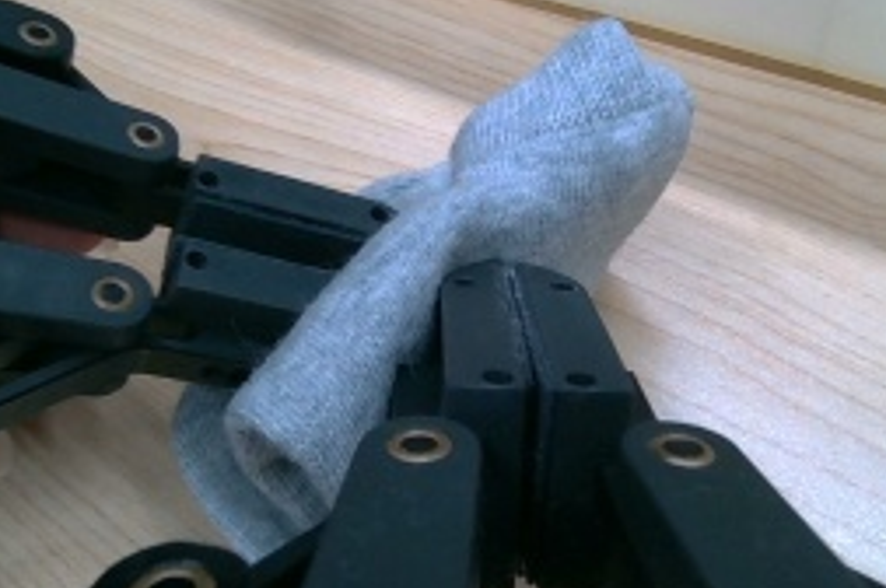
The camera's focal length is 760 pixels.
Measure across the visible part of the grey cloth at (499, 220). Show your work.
Physical size ~ 8.7 cm
Endpoints: (194, 484), (672, 72)
Size in the image = sqrt((672 - 194)**2 + (484 - 72)**2) = 631 px
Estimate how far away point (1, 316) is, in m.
0.08
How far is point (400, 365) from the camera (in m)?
0.09
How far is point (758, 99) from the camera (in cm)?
17.2
